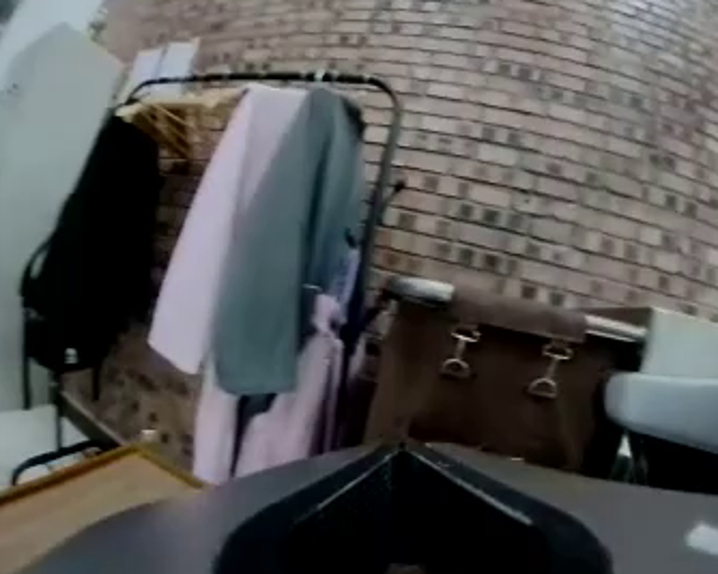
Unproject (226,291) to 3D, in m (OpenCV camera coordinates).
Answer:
(-0.194, 0.006, 0.465)

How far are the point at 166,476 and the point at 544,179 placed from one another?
1.082 meters

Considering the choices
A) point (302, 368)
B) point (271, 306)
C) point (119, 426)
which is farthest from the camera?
point (119, 426)

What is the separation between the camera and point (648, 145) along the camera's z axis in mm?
694

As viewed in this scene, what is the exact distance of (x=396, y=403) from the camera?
39.3 cm

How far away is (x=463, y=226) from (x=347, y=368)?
1.610 feet

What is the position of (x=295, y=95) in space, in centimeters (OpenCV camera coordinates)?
(-11.4, -33.0, 51.4)

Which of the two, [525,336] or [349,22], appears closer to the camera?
[525,336]

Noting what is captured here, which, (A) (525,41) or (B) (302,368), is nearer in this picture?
(B) (302,368)

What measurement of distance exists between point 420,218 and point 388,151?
24.6 cm

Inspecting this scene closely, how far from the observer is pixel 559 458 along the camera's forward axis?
0.319 m

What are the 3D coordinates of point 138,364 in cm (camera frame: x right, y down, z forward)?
(-89.0, 30.7, 117.7)

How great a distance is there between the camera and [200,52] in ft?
3.844

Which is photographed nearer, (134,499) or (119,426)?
(134,499)

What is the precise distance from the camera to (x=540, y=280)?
0.778 metres

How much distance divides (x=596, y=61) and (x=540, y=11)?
263mm

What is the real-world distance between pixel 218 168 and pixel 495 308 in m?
0.484

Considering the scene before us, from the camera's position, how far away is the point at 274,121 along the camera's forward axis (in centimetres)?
51.7

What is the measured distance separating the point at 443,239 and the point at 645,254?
0.577 meters

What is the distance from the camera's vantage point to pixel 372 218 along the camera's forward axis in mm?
676

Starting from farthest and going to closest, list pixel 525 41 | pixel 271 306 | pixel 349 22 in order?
pixel 349 22 > pixel 525 41 > pixel 271 306

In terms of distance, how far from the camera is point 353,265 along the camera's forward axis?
0.672m

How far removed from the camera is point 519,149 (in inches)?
31.83
